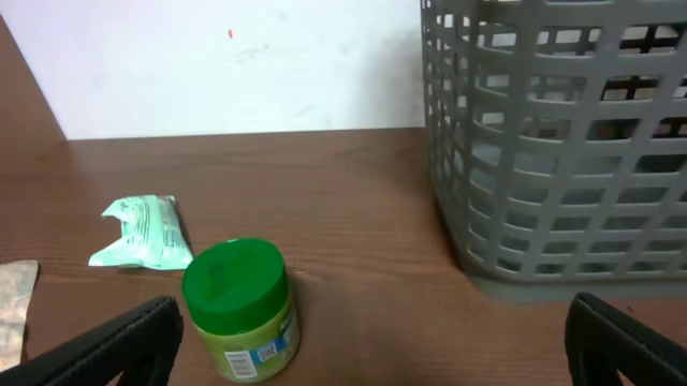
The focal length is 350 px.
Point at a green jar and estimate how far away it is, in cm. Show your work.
Location: (234, 285)
Opposite edges: (196, 327), (291, 295)
Apparent size = sqrt((291 - 196)**2 + (327 - 295)**2) = 100 px
Real size ~ 6.1 cm
Distance from the camera = focal length * real size / apparent size = 350 * 6.1 / 100 = 21.4 cm
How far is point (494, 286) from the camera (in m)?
0.304
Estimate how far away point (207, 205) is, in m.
0.449
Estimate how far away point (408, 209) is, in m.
0.421
